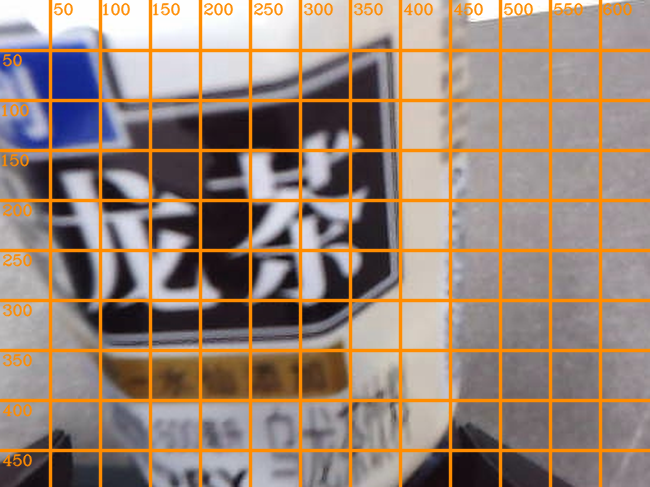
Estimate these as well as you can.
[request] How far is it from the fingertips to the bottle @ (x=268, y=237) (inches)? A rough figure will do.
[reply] 3 in.
